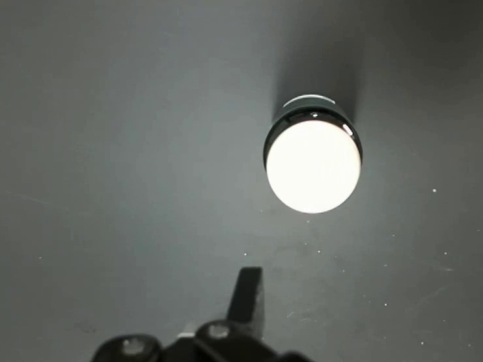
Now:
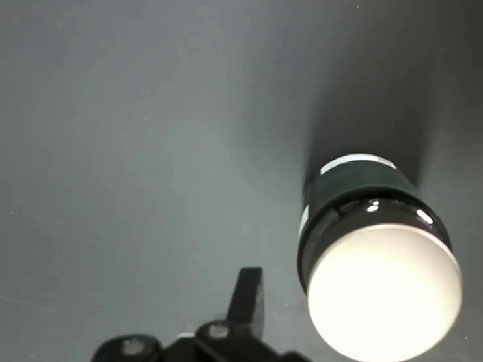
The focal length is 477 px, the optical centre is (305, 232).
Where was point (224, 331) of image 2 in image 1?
on the gripper
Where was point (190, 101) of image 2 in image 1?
[190, 55]
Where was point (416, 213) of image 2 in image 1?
[337, 120]
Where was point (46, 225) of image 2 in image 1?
[84, 148]
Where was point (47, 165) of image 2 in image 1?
[86, 102]
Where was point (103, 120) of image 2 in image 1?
[127, 68]
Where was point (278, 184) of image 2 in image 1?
[254, 117]
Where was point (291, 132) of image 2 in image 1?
[263, 78]
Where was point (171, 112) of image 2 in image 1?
[176, 63]
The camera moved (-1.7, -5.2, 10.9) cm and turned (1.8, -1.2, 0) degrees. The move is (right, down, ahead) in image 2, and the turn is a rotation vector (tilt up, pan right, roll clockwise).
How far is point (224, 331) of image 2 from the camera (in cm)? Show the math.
In image 1: it moves with the camera, so can't triangulate
Depth by eye ≈ 11.5 cm
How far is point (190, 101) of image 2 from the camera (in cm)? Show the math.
In image 1: (190, 55)
Lens distortion: small
With the camera's turn undone = (190, 55) rotated by (-1.8, 1.2, 0) degrees = (202, 73)
Shift in y = 73 − 101 = -28 px
Pixels from centre = 73 − 232 = -159 px
Depth = (focal length × move down − pixels from centre × move ahead) / shift = (477 × (-5.2) − (-159) × 10.9) / (-28) = (-2480.4 − (-1733.1)) / (-28) = -747.3 / (-28) = 26.7 cm
